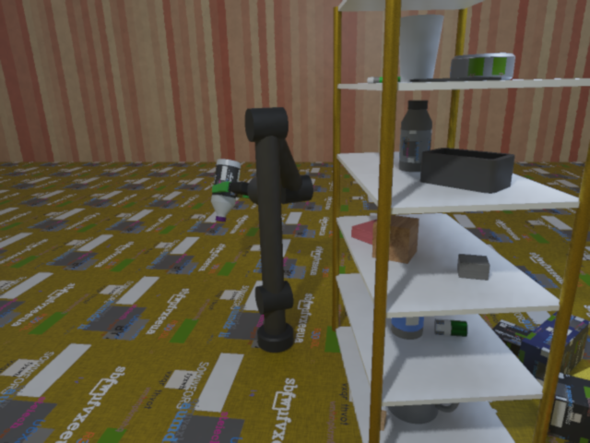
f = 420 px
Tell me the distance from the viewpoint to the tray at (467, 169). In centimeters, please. 54.0
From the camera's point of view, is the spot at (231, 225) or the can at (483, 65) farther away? spot at (231, 225)
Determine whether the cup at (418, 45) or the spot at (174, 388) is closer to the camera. cup at (418, 45)
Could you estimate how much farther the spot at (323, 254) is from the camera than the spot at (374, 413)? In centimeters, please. 86.6
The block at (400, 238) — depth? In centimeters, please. 65.2
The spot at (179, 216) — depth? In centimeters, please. 188.3
